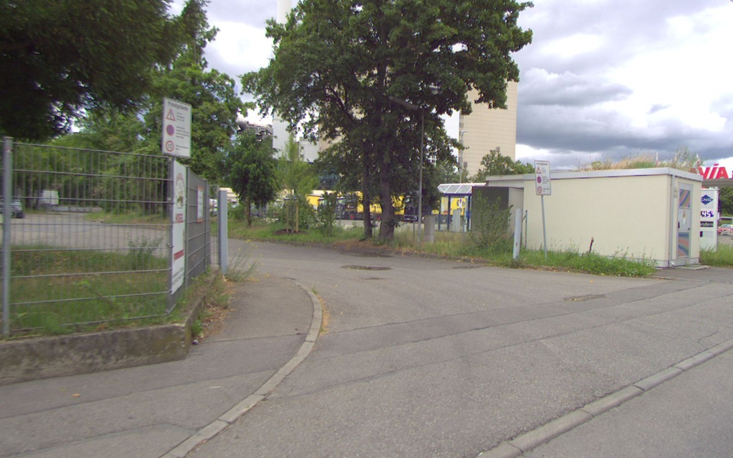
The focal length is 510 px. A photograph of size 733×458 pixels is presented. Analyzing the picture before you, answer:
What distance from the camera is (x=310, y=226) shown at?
1072 inches

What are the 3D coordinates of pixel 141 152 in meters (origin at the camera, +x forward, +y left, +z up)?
(4.56, 1.99, 0.65)

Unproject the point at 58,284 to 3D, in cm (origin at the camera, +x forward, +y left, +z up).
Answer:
(571, 338, -59)

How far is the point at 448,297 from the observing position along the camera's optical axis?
8.71 metres

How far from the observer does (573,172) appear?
16674mm

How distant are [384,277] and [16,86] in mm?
7569

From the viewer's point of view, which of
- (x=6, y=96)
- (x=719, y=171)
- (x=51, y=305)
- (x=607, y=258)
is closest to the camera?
(x=51, y=305)

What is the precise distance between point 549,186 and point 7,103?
13.1 m

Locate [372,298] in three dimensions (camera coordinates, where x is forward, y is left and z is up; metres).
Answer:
(8.22, -0.11, -1.07)

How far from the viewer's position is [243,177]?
90.2 ft

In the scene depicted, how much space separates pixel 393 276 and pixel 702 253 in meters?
11.5

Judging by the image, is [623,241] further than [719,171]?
No

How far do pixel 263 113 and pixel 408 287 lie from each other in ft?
43.8

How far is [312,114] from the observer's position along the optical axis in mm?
22590

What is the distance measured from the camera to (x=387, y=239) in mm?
20053

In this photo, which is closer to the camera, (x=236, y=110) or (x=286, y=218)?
(x=286, y=218)

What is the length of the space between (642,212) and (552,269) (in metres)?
3.53

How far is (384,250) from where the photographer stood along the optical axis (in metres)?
19.3

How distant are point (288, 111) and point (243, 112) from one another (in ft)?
53.2

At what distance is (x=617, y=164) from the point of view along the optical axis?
16113mm

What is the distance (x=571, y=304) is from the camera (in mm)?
8572

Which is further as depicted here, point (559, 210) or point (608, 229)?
point (559, 210)

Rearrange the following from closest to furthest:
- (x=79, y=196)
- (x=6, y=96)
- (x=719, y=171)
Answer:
(x=79, y=196) < (x=6, y=96) < (x=719, y=171)
